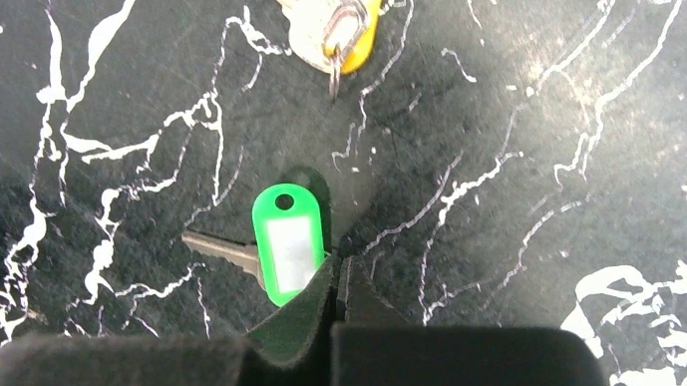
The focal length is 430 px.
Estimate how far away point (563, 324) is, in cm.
14.6
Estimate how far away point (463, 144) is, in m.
0.136
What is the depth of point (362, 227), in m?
0.151
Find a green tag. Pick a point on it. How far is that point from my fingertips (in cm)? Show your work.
Where the fingertips would meet: pixel (341, 266), depth ≈ 14.9 cm
Green tag: pixel (285, 207), depth ≈ 14.6 cm
Ahead = object depth − fingertip depth = 14.6 − 14.9 = -0.3 cm
Right of the fingertips ≈ -1.9 cm
Down from the fingertips ≈ -2.0 cm
Distance = √(ahead² + right² + down²) = √((-0.3)² + (-1.9)² + (-2.0)²) = 2.8 cm
